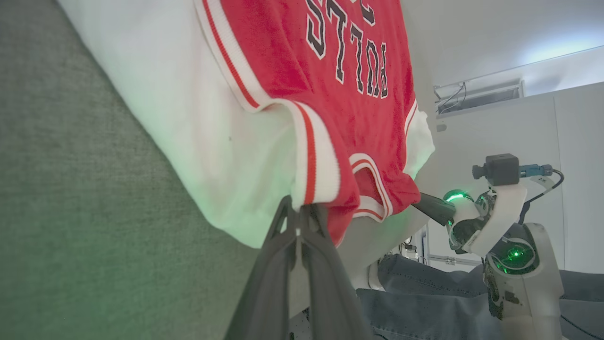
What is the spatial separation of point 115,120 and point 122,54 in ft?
0.072

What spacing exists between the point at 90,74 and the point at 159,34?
0.091 feet

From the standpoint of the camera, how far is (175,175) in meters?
0.091

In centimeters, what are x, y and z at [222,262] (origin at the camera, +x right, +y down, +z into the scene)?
(-3.7, 4.7, 10.8)

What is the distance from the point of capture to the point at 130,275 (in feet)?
0.265

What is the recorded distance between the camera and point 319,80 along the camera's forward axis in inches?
6.16

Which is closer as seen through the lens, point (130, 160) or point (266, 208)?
point (130, 160)

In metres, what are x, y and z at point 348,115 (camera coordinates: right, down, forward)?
(0.039, -0.039, 0.192)

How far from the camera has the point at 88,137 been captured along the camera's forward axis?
72 mm

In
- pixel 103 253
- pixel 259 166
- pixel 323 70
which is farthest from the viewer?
pixel 323 70

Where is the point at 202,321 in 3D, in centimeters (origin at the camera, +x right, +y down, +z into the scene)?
(-4.3, 7.0, 10.1)

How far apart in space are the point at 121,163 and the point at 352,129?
162 mm

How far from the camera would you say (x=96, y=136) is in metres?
0.073

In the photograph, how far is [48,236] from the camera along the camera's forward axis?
0.065 meters

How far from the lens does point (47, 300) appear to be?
0.065 m

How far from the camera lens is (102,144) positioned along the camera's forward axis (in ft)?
0.244

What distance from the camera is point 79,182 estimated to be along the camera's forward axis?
0.231ft

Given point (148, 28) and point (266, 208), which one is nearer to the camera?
point (148, 28)

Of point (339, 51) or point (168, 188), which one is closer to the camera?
point (168, 188)

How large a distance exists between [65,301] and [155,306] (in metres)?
0.029

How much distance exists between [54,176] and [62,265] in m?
0.028

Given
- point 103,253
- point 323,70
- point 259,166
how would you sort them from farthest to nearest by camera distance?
point 323,70
point 259,166
point 103,253
